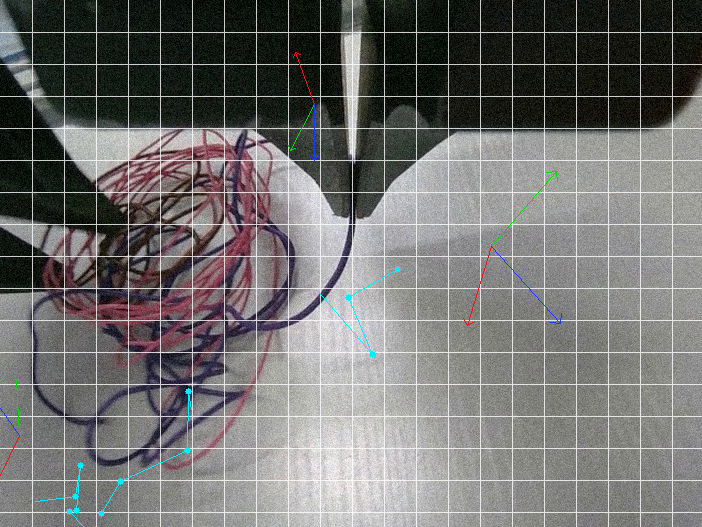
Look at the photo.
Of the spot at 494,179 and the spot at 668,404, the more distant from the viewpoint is the spot at 494,179.
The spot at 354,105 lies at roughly 21.3cm from the camera.
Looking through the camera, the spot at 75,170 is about 16.7cm away.
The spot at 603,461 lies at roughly 12.0cm from the camera.
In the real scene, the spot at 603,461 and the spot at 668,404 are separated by 2.5cm, point to point.
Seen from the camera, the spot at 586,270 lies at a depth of 14.7cm.
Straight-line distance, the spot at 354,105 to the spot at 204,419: 15.6cm.
